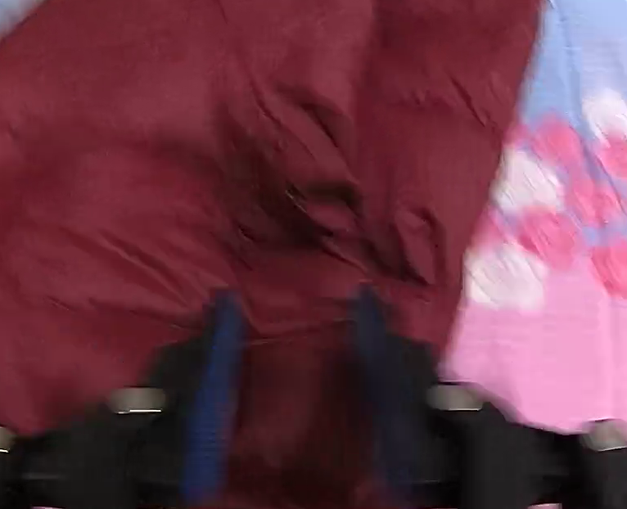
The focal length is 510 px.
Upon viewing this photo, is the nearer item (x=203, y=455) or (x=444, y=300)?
(x=203, y=455)

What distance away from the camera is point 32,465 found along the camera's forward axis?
2.70 inches

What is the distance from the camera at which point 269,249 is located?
14.2 cm

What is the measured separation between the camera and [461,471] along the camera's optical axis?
68 mm

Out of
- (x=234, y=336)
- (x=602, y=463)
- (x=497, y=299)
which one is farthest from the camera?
(x=497, y=299)

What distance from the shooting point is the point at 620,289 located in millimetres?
161

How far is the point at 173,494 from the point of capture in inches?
2.66

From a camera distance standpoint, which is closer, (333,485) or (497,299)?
(333,485)

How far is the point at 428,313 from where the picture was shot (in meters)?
0.136

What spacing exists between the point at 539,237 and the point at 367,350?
0.112 metres

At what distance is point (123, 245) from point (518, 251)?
0.447ft

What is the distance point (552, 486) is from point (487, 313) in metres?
0.100

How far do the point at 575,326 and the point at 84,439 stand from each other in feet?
0.499

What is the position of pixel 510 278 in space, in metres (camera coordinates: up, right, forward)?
(-0.010, 0.070, 0.172)

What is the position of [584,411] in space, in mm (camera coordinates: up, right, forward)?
(-52, 85, 139)

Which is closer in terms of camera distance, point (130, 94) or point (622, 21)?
point (130, 94)

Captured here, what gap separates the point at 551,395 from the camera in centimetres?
14.5

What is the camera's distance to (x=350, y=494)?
0.110 m

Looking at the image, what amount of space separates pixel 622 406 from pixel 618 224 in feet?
0.248

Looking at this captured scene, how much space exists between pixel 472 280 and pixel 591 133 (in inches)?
3.84

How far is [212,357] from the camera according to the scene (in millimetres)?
92

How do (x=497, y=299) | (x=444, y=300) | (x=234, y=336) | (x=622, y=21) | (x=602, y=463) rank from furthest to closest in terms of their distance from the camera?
1. (x=622, y=21)
2. (x=497, y=299)
3. (x=444, y=300)
4. (x=234, y=336)
5. (x=602, y=463)

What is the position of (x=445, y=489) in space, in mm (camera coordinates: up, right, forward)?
(-36, 20, 69)
